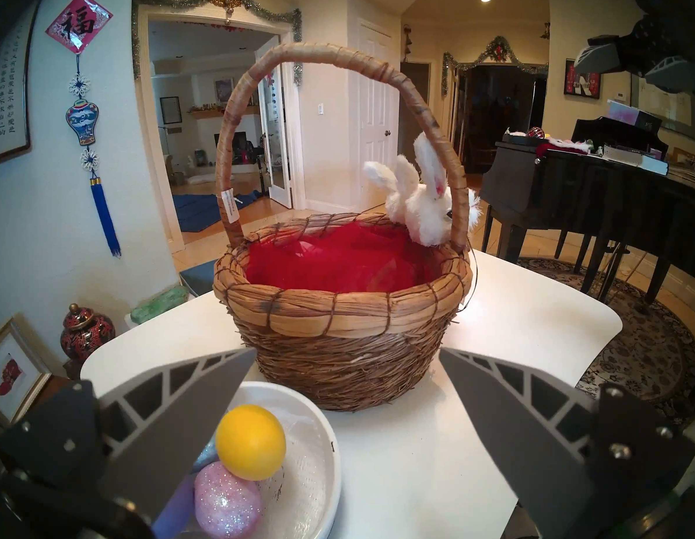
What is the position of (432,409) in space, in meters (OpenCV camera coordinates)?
(0.079, 0.128, 0.250)

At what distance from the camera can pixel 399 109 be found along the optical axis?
3.88 meters

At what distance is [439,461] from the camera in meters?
0.21

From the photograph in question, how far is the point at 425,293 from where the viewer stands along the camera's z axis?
0.20 metres

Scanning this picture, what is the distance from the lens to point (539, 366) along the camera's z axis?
287 millimetres

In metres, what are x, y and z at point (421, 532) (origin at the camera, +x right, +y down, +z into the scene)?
(0.050, 0.175, 0.160)

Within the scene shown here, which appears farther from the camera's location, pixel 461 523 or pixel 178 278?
pixel 178 278

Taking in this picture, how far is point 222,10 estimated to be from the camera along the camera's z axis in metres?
2.03

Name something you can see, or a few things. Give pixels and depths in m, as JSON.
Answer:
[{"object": "glittery pink egg", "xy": [228, 508], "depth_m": 0.133}, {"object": "smooth yellow egg", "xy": [251, 442], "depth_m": 0.147}]

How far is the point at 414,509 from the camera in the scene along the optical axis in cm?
17.5

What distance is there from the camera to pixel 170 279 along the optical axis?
1.38 m

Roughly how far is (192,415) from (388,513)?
17.7cm

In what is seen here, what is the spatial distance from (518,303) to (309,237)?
1.019 ft

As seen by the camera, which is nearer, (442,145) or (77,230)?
(442,145)

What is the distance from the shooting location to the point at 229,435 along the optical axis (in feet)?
0.49

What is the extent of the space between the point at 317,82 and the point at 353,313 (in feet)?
11.20

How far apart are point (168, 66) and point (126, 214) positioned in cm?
401.0

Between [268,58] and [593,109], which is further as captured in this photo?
[593,109]
